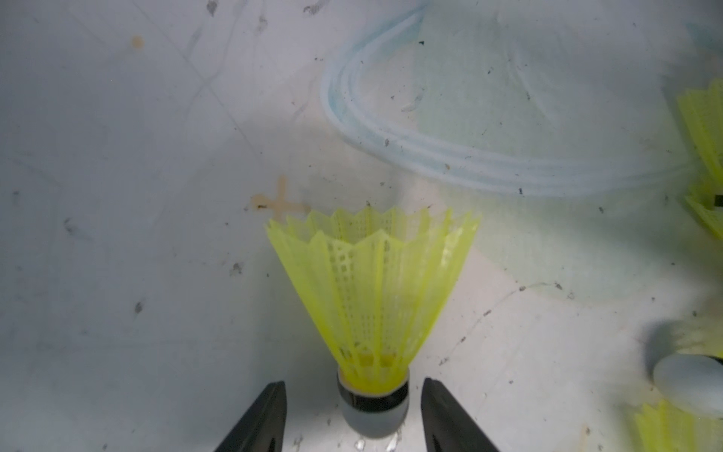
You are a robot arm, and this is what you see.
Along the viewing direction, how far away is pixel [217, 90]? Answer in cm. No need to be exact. 11 cm
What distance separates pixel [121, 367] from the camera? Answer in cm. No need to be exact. 9 cm
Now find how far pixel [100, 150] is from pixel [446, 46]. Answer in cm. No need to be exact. 16 cm
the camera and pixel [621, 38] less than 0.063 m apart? No
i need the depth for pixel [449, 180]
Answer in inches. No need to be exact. 5 in
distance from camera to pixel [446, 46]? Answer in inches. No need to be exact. 5 in
